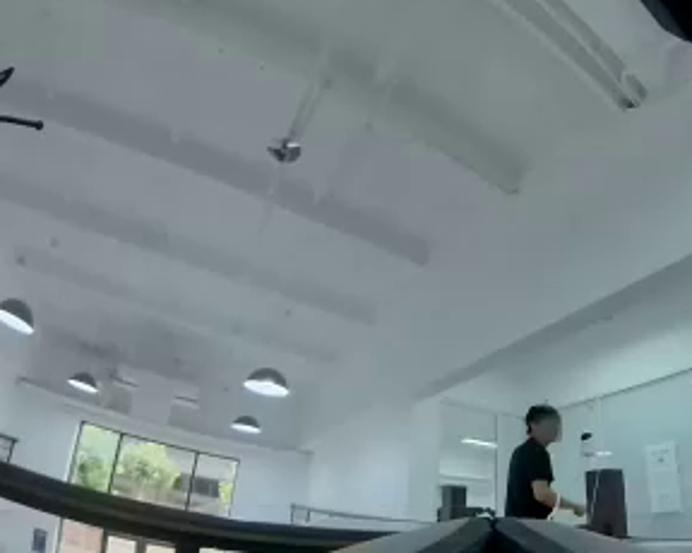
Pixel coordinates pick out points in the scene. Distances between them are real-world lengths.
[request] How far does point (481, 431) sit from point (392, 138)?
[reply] Straight line: 4.2 m.
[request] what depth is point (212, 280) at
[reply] Maybe 5.9 m.
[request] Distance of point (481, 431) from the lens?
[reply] 4.9 m.
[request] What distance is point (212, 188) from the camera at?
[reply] 4.7 m.
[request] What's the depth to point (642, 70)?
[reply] The depth is 2.1 m.
